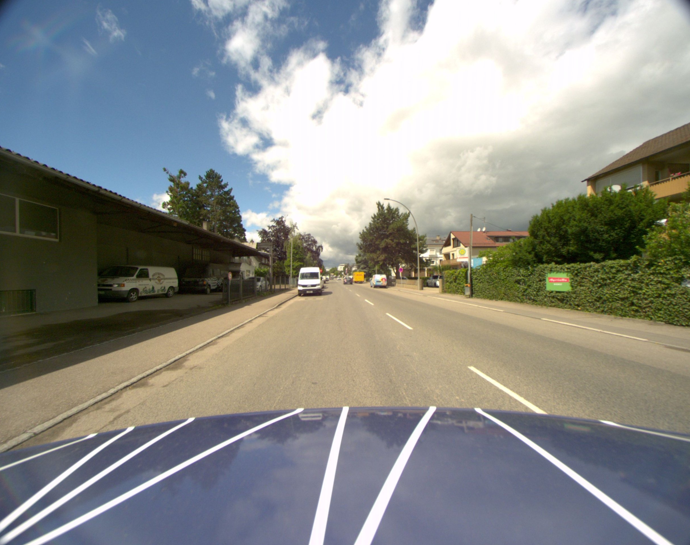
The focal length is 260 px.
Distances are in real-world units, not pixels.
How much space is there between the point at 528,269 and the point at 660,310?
5.42 metres

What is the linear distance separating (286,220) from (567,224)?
60.2 meters

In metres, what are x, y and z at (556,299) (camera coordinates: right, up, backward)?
(9.02, -1.18, -10.90)

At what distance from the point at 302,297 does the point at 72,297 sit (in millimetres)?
13945

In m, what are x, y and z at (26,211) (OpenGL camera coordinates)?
(-11.03, 2.09, -9.01)

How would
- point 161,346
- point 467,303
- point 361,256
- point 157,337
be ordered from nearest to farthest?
point 161,346 < point 157,337 < point 467,303 < point 361,256

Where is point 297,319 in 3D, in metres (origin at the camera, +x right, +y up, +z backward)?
(-1.94, -1.92, -10.46)

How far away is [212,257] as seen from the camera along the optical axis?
25688mm

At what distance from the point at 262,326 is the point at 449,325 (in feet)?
20.8

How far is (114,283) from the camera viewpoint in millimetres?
12238

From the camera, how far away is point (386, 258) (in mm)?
41439

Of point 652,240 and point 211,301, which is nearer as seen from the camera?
point 652,240

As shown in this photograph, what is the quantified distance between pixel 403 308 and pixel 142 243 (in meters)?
16.5

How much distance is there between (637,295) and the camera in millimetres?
7905

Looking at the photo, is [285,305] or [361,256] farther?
[361,256]

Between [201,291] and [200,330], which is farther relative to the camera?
[201,291]

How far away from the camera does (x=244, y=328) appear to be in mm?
8792

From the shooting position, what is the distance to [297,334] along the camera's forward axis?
772 centimetres

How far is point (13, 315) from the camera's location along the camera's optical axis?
8496 mm

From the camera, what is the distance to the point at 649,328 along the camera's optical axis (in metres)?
7.33

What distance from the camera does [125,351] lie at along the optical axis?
19.0ft

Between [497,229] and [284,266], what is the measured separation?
43235mm

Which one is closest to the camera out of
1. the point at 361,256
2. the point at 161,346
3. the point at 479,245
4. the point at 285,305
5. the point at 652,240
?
the point at 161,346
